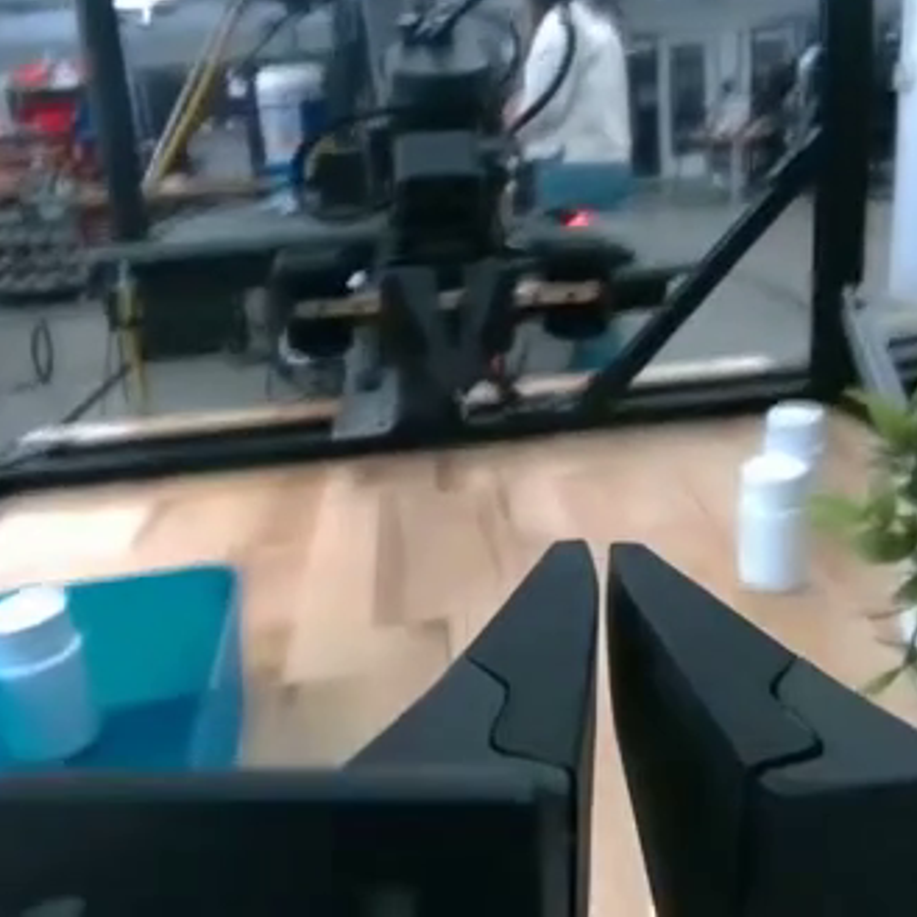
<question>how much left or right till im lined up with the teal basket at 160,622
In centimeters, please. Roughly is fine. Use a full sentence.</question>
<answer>The left/right gap between the gripper fingers and the teal basket at 160,622 measures 19cm left.</answer>
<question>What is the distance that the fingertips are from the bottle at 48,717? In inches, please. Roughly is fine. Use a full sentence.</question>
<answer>Measured at the fingertips, my distance to the bottle at 48,717 is 15in.</answer>
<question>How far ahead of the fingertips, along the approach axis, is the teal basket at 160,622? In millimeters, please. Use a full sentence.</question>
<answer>Looking down the gripper's axis, the fingertips are behind the teal basket at 160,622 by 284mm.</answer>
